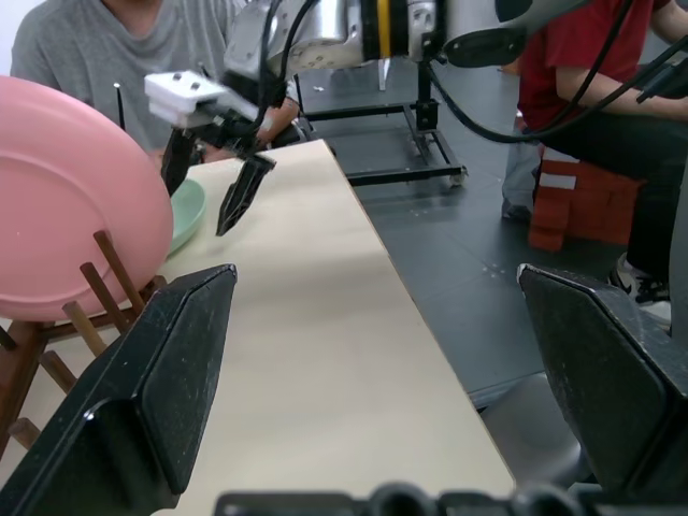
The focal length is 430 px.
Tell me the distance between the camera and point (165,452). Give it in metres. Just the number.
0.065
Tell me the distance between the camera and point (58,44). Give it in metres. Just the number.
0.824
Which is further into the scene, point (455,59) or point (84,33)?
point (84,33)
how far past point (190,353) is point (404,429), depth-wise
Give it in metres. Just the number.
0.174
Report the depth value at point (381,470). Give it in metres. Just the number.
0.231
Kindly provide the distance between point (455,59) and point (404,429). Give it in metres. Just the number.
0.270
